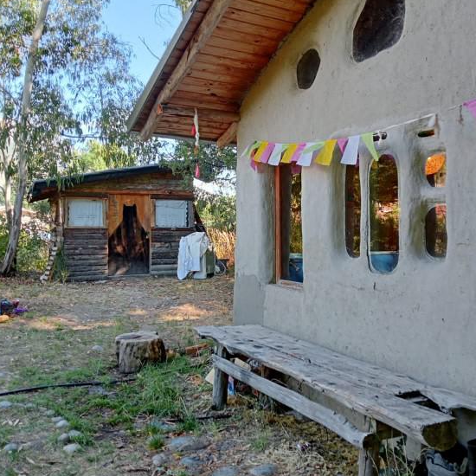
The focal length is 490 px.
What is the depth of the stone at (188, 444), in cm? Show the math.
Endpoints: (168, 444), (209, 443)
Actual span ≈ 30.8 cm
Span in the image = sqrt((209 - 168)^2 + (444 - 443)^2) = 41 px
Depth = focal length * actual span / span in the image = 490 * 30.8 / 41 = 368.1 cm
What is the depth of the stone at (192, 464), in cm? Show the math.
Endpoints: (180, 463), (201, 463)
Actual span ≈ 15.1 cm
Span in the image = 201 - 180 = 21 px
Depth = focal length * actual span / span in the image = 490 * 15.1 / 21 = 352.3 cm
